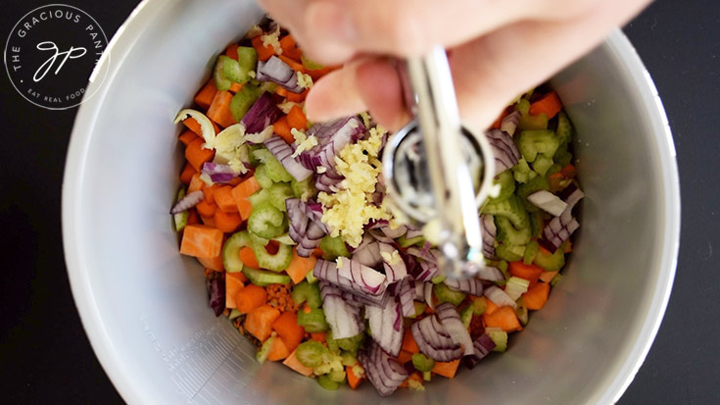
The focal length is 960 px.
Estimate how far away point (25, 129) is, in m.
0.51
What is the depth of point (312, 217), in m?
0.48
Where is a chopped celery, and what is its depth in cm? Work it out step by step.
Pixel: (508, 211)
Opposite edges: (486, 203), (528, 218)
Apparent size = sqrt((528 - 486)**2 + (218 - 203)**2) = 45 px
Physical size ~ 2.2 cm
Depth = focal length * physical size / apparent size = 960 * 2.2 / 45 = 46.9 cm
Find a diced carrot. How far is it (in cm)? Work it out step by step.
Pixel: (244, 195)
Opposite edges: (240, 217), (251, 177)
Apparent size = sqrt((251 - 240)**2 + (217 - 177)**2) = 41 px
Physical size ~ 2.1 cm
Depth = focal length * physical size / apparent size = 960 * 2.1 / 41 = 49.2 cm
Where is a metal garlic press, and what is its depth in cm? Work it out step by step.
Pixel: (440, 165)
Opposite edges: (420, 57), (459, 277)
Apparent size = sqrt((459 - 420)**2 + (277 - 57)**2) = 223 px
Physical size ~ 7.5 cm
Depth = focal length * physical size / apparent size = 960 * 7.5 / 223 = 32.3 cm
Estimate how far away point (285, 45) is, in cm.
48.5
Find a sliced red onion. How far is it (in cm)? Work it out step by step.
Pixel: (340, 313)
Opposite edges: (320, 282), (354, 335)
Apparent size = sqrt((354 - 320)**2 + (335 - 282)**2) = 63 px
Physical size ~ 3.2 cm
Depth = focal length * physical size / apparent size = 960 * 3.2 / 63 = 48.8 cm
